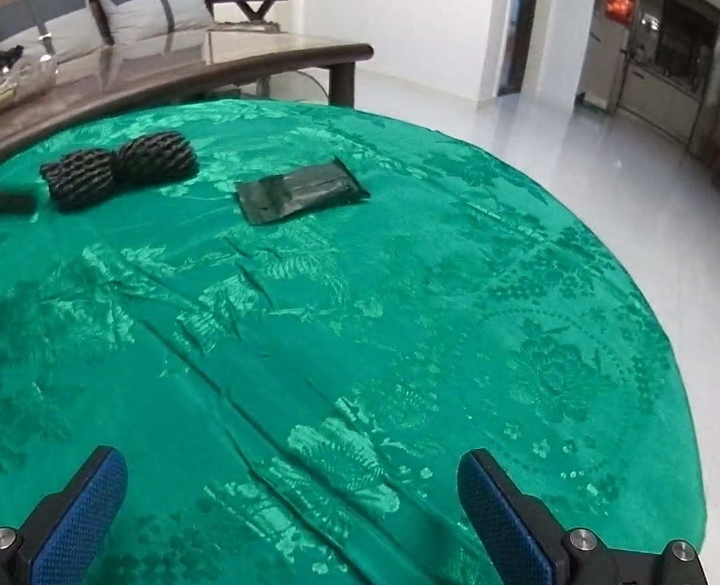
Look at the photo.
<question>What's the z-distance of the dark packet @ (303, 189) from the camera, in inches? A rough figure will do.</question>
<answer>11</answer>
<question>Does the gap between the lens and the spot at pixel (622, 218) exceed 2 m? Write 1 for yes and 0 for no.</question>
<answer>0</answer>
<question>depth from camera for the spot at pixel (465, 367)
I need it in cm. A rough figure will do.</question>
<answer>18</answer>
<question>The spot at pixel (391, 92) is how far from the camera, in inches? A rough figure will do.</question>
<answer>88</answer>
